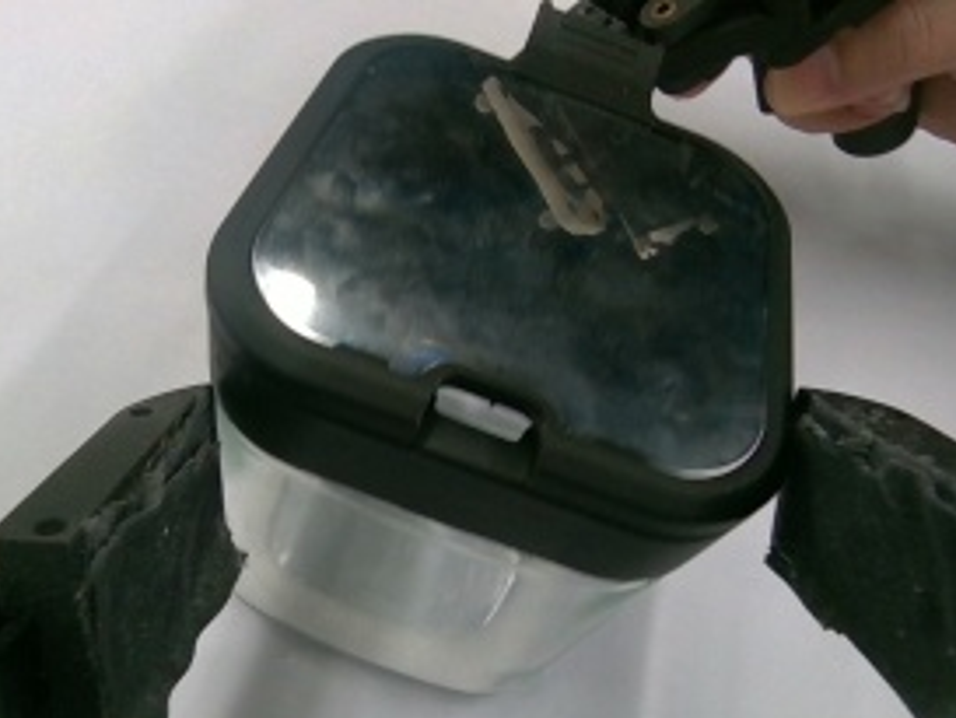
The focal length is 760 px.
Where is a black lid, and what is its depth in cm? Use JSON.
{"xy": [499, 264], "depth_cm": 10.2}
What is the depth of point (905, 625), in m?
0.077
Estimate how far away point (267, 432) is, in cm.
8.4
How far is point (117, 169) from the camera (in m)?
0.213
